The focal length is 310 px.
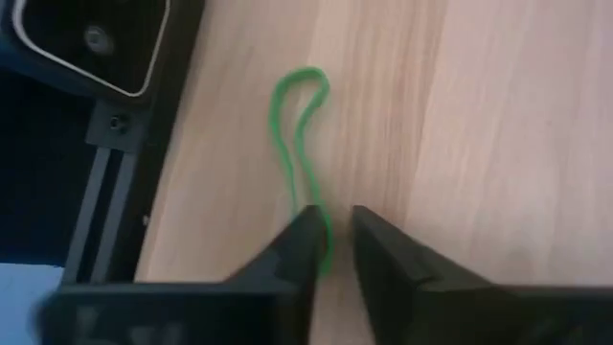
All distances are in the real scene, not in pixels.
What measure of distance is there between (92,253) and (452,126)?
0.449 feet

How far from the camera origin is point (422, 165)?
4.12 inches

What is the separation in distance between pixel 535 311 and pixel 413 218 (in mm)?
70

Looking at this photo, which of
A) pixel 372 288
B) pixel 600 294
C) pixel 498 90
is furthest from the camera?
pixel 498 90

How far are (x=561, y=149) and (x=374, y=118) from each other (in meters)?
0.060

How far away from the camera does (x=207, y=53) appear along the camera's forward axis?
121mm

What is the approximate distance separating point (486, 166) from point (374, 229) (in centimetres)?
4.8

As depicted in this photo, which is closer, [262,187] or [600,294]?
[600,294]

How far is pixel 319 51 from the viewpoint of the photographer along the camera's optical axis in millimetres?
115

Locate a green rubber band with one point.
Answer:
(299,134)

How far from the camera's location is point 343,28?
11.4 cm

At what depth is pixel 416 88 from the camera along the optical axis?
4.25 inches

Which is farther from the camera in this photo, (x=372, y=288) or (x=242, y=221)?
(x=242, y=221)

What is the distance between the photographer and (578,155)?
0.098m

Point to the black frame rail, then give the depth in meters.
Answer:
(105, 192), 0.116 meters

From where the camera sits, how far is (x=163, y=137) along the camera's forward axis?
0.383ft

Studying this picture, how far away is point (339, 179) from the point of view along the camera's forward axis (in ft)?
0.355

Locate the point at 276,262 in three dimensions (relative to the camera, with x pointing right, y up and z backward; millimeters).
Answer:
(-6, -18, -64)

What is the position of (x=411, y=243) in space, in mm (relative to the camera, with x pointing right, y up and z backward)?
(26, -17, -75)
